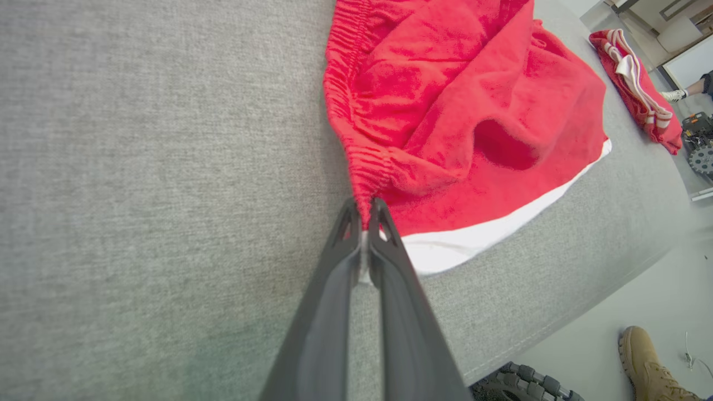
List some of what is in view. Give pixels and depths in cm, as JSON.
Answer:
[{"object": "tan boot", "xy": [646, 362], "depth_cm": 64.1}]

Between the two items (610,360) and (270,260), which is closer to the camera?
(270,260)

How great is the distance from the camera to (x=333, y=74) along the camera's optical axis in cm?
14.2

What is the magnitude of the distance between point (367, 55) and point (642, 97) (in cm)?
42.7

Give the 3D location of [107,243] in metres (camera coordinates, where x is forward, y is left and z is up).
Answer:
(0.087, 0.083, -0.018)

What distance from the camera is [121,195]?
92 millimetres

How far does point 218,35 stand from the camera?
12.5 centimetres

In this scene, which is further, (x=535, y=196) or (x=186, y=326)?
(x=535, y=196)

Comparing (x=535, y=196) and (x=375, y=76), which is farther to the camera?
(x=535, y=196)

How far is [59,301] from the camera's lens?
78mm

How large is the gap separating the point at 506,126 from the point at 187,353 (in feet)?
0.575

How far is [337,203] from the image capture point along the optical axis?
12.6 cm

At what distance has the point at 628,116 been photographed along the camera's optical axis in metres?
0.352

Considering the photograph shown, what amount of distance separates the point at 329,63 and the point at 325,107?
0.089ft

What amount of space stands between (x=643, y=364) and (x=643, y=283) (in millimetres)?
341

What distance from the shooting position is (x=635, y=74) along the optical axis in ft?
1.176

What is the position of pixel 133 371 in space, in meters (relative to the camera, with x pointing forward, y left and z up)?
(0.082, 0.072, -0.058)

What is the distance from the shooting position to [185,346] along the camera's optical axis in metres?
0.090
